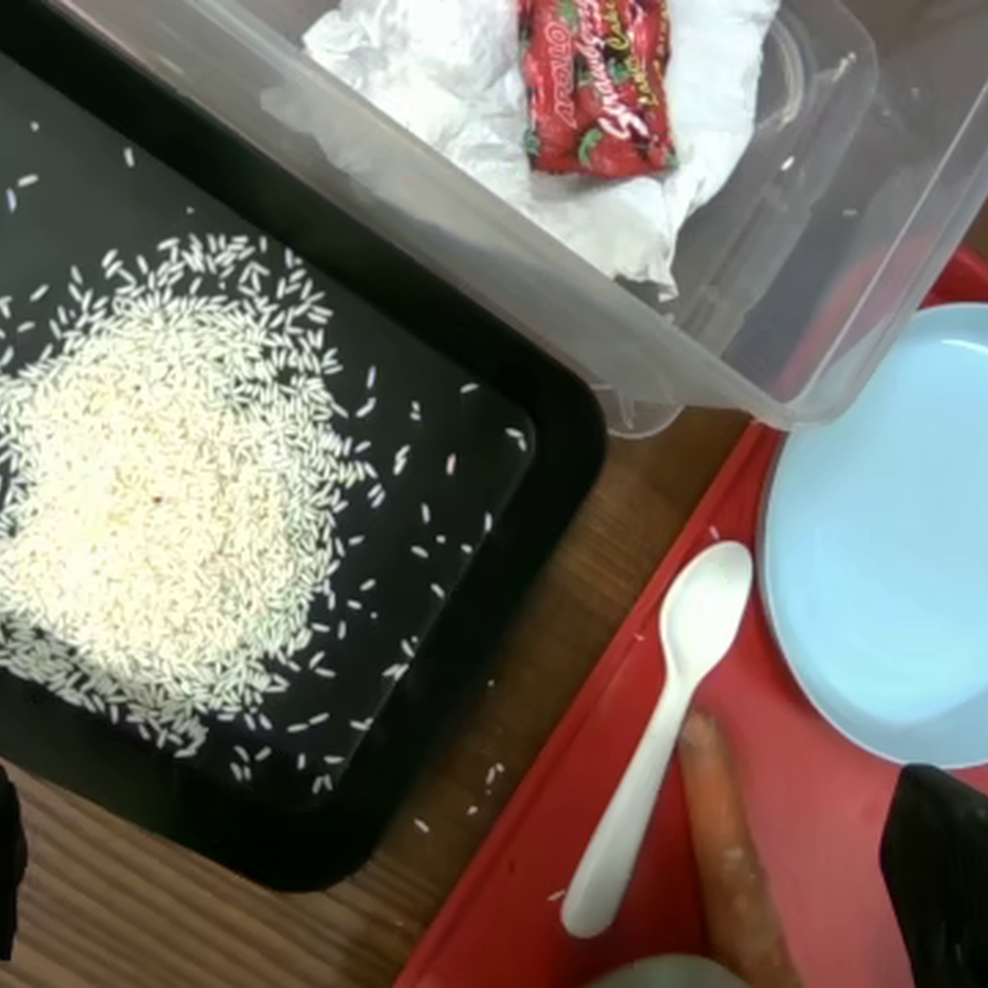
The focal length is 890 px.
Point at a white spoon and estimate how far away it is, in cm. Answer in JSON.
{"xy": [712, 588], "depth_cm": 33.5}
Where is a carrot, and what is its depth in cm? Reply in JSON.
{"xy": [742, 918], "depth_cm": 33.0}
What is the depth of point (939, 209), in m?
0.247
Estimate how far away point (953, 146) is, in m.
0.260
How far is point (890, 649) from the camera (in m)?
0.365
